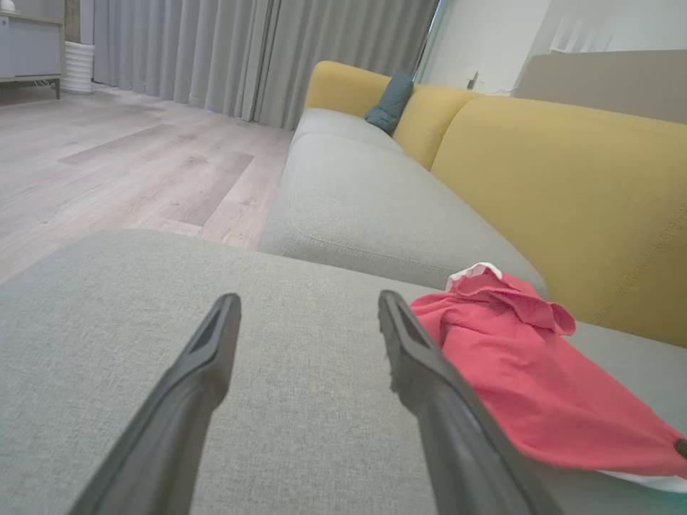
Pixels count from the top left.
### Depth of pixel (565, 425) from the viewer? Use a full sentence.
In camera coordinates, pixel (565, 425) has a depth of 24.2 centimetres.

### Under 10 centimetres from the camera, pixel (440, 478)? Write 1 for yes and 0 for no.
1

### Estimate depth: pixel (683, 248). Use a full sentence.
From where the picture was taken, pixel (683, 248) is about 60.0 centimetres away.

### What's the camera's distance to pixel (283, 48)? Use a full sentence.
Pixel (283, 48) sits 327.4 centimetres from the camera.

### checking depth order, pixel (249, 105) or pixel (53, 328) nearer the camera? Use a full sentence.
Of pixel (249, 105) and pixel (53, 328), the camera is closer to pixel (53, 328).

